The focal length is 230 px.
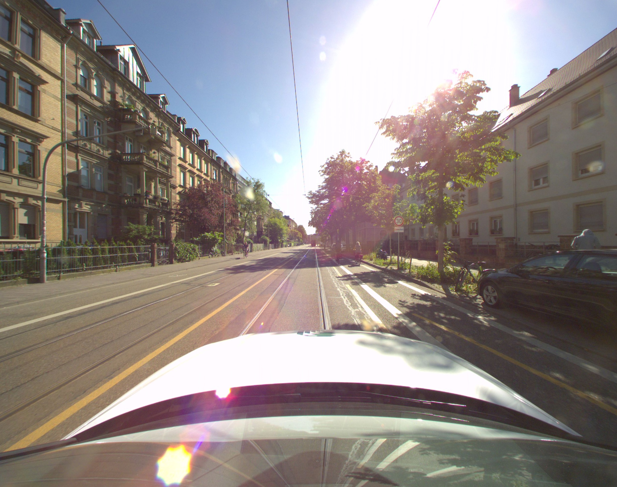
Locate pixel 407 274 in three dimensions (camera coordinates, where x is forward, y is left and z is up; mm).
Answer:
(10601, -4361, -1456)

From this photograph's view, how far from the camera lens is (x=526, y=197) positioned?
1653cm

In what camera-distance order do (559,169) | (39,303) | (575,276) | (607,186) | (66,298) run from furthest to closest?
(559,169) > (607,186) > (66,298) > (39,303) > (575,276)

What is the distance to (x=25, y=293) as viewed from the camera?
7.35 metres

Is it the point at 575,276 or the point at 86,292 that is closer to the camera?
the point at 575,276

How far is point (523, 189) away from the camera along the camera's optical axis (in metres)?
16.8

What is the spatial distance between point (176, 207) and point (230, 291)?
825 inches

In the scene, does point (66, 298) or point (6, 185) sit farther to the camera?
point (6, 185)

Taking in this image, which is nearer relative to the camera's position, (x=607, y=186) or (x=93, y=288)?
(x=93, y=288)

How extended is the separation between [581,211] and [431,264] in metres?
10.9

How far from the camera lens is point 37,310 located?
5.55 m

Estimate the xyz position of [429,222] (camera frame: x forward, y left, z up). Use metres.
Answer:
(9.97, -5.04, 0.85)

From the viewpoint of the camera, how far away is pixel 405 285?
27.8 feet

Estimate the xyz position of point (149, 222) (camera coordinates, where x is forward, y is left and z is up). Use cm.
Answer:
(2333, 1650, 197)

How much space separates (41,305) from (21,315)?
1.24m

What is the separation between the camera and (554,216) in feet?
48.0

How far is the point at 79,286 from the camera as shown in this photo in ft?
28.2

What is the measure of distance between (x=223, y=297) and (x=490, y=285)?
6981 mm

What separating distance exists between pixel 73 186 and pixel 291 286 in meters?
18.7

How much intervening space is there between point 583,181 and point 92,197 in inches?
1272

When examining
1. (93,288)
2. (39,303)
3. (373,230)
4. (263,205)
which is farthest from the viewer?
(263,205)

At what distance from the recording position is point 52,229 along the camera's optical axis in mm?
14734

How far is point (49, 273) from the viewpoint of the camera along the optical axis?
31.6ft
